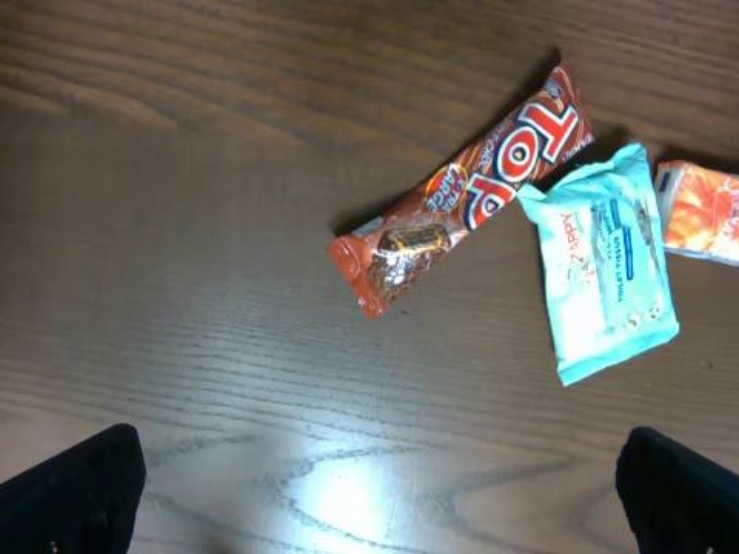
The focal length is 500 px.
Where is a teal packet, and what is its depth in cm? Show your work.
Position in the image: (595, 216)
Endpoints: (581, 168), (624, 359)
Span in pixels = √((624 − 581)² + (359 − 168)²) = 196 px
Physical span ≈ 11.9 cm
Distance from the camera = focal length × physical span / span in pixels = 500 × 11.9 / 196 = 30.4 cm
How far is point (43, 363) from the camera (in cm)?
29.5
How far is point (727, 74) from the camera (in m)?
0.31
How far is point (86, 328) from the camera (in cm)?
29.5
